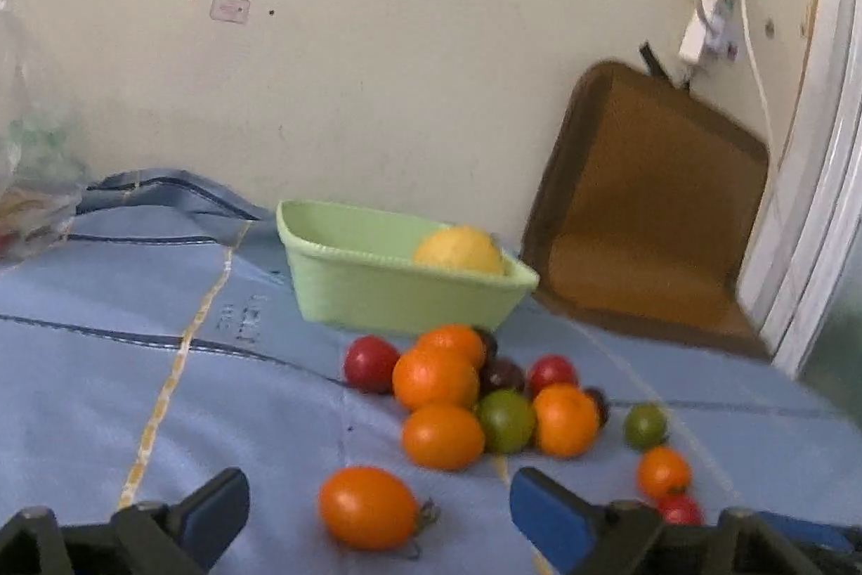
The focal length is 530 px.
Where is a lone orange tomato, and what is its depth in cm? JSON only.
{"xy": [371, 507], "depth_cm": 16.5}
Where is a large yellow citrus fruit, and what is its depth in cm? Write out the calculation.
Location: (459, 250)
Endpoints: (419, 244), (503, 254)
Apparent span = sqrt((503 - 419)^2 + (254 - 244)^2) = 85 px
Actual span: about 6.0 cm
Depth = focal length * actual span / apparent span = 530 * 6.0 / 85 = 37.4 cm
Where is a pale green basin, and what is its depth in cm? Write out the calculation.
Location: (374, 294)
Endpoints: (286, 258), (529, 295)
Apparent span = sqrt((529 - 286)^2 + (295 - 258)^2) = 246 px
Actual span: about 15.5 cm
Depth = focal length * actual span / apparent span = 530 * 15.5 / 246 = 33.4 cm
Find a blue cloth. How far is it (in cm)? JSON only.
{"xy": [23, 379], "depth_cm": 20.1}
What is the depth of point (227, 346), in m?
0.264
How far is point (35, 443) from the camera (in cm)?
17.1
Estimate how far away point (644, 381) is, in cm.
36.3
